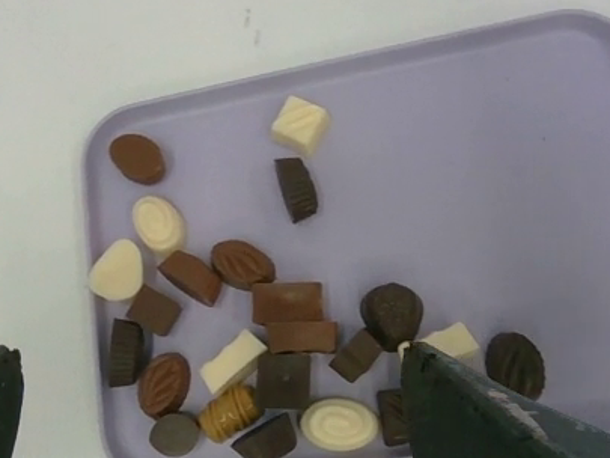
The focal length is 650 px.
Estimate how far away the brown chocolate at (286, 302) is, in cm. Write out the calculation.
Actual size ≈ 3.4 cm
Endpoints: (253, 303), (321, 301)
Size in the image = √((321 - 253)² + (303 - 301)²) = 68 px
Distance from the camera = focal length · actual size / size in the image = 650 · 3.4 / 68 = 32.5 cm
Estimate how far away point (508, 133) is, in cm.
34.7
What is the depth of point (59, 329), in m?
0.373
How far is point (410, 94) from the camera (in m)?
0.364
